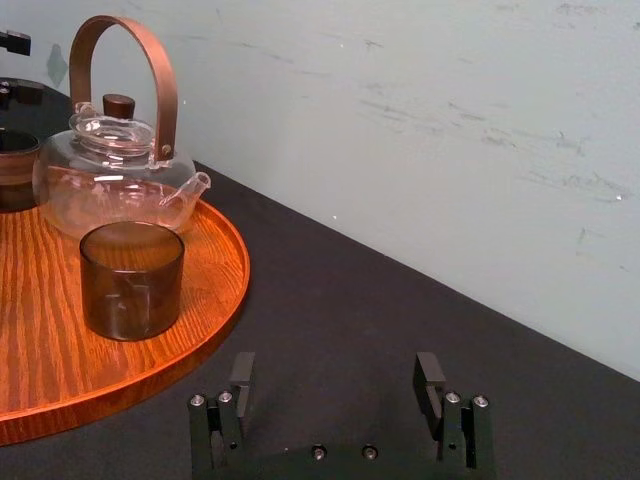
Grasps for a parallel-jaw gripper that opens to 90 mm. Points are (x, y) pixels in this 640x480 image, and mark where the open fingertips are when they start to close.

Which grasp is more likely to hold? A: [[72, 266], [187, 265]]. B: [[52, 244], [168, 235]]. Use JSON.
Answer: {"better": "A", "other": "misses"}

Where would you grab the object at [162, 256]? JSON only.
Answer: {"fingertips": [[62, 279], [195, 277]]}

